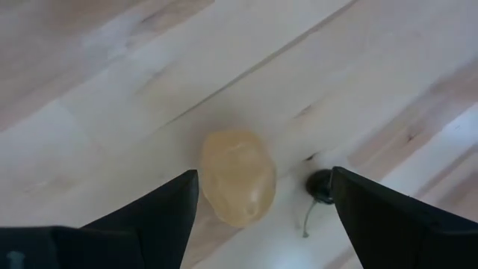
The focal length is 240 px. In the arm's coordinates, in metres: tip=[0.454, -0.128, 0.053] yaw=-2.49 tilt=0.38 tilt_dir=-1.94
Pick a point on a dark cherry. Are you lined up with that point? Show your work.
Dark cherry: pixel (321, 186)
Going straight down, the gripper lands at: (256, 173)
Offset right in the image ≈ 0.060 m
Offset up in the image ≈ -0.024 m
Image right, in the arm's axes = (cos(yaw), sin(yaw)) = (cos(-2.49), sin(-2.49)) = (-0.795, -0.606)
Image up, in the arm's axes = (-sin(yaw), cos(yaw)) = (0.606, -0.795)
Move = offset right · image right + offset up · image up = 0.060 · (-0.795, -0.606) + (-0.024) · (0.606, -0.795) = (-0.062, -0.017) m
New position = tip + move = (0.454, -0.128) + (-0.062, -0.017) = (0.392, -0.145) m
Length of the move = √((-0.062)² + (-0.017)²) = 0.064 m
Lined up (within 0.02 m)? 0.064 ≥ 0.02, so no
